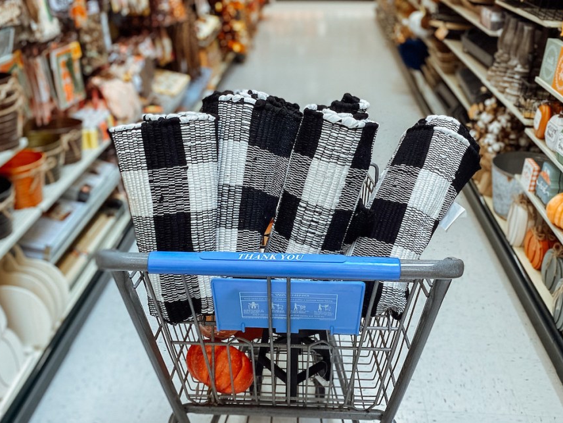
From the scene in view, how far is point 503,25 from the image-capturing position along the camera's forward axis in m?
3.19

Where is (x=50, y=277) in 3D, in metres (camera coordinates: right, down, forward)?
(-0.96, 0.27, 2.19)

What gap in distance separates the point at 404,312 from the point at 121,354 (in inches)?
58.6

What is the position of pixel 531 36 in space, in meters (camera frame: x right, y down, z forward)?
(1.31, -0.91, 2.73)

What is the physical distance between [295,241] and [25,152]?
1760mm

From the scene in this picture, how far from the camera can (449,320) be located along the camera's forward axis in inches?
89.4

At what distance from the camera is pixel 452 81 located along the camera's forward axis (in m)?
4.20

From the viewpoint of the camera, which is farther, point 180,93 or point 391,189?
point 180,93

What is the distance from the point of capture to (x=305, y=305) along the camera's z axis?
38.8 inches

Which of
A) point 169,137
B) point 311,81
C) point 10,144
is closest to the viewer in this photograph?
point 169,137

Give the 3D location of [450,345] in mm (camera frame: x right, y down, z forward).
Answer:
(693, 548, 2152)

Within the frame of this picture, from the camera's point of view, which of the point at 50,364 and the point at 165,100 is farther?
the point at 165,100

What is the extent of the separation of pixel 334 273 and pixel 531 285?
1788mm

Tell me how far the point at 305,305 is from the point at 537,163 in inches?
76.9

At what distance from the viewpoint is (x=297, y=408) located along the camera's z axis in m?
1.17

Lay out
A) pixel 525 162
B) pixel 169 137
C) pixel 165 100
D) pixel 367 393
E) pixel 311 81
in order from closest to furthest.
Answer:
pixel 169 137
pixel 367 393
pixel 525 162
pixel 165 100
pixel 311 81

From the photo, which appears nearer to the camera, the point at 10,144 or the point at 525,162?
the point at 10,144

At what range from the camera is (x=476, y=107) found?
335 centimetres

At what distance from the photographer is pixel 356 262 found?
2.97 ft

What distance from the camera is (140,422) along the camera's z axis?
1846 mm

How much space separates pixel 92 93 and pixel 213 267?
2.50 metres

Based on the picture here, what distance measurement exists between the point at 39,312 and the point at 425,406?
4.90 ft

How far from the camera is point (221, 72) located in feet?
19.6
